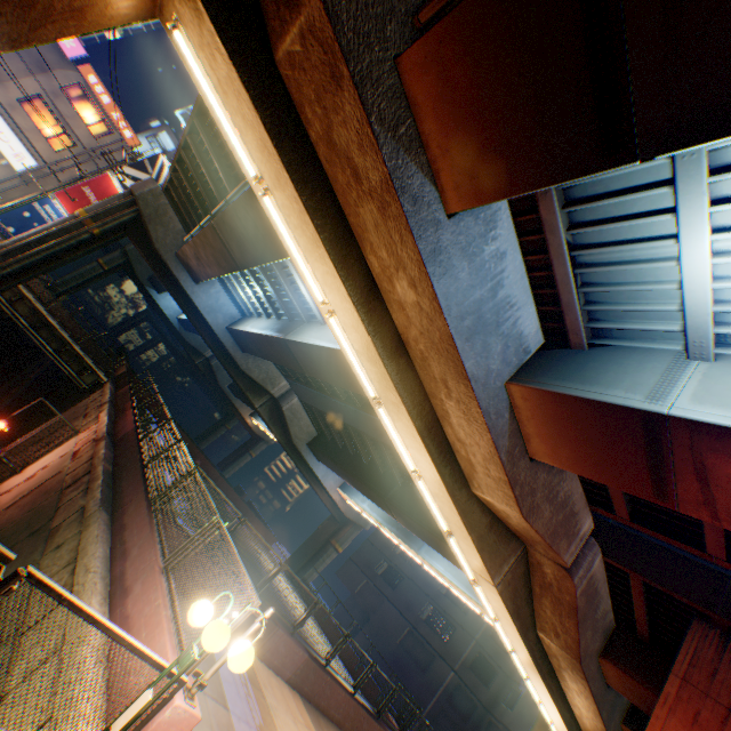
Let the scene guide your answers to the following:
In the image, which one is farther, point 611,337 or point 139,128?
point 139,128

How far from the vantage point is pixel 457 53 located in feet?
13.9

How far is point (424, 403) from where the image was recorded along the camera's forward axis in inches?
312

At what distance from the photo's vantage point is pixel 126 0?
502cm

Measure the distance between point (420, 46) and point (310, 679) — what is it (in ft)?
54.3

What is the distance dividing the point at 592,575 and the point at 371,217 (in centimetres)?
1168

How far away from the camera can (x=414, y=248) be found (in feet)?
18.0

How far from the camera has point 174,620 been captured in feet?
17.7

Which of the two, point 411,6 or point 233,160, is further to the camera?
point 233,160

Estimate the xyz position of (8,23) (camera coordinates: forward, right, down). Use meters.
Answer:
(4.43, -4.33, -4.15)

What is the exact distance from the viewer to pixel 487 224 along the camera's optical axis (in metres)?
6.17

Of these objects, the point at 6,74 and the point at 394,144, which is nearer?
the point at 394,144

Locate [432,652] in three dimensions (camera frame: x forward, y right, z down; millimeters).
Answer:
(32781, 5993, 25764)

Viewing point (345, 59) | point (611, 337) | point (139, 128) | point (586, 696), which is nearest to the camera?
point (345, 59)

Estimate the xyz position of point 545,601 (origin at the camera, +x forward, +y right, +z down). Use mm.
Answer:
(11250, 5537, 7260)

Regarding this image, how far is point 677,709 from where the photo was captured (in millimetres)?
7828

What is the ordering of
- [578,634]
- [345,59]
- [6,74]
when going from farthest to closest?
[6,74], [578,634], [345,59]

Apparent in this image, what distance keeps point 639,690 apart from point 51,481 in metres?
20.0

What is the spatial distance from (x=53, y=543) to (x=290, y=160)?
10.1m

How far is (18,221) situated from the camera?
28.1 metres

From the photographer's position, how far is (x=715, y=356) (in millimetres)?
5414

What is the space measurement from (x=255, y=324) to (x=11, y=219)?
23.0 metres

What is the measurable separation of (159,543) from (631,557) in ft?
40.5
